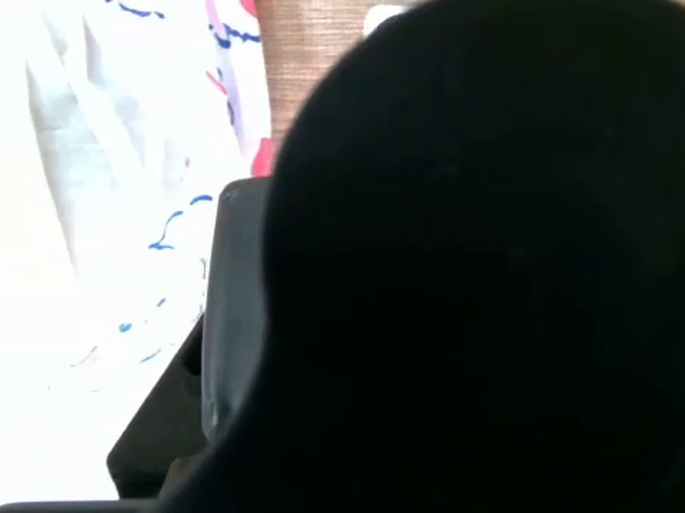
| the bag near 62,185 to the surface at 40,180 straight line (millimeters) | 13 |
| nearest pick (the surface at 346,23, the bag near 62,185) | surface at 346,23 |
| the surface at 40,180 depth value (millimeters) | 298 |
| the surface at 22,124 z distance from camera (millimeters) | 291 |
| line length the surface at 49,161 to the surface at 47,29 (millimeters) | 76 |
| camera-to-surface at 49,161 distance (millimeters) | 295 |
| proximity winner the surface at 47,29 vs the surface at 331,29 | surface at 331,29 |
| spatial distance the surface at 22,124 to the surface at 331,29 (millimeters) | 199 |
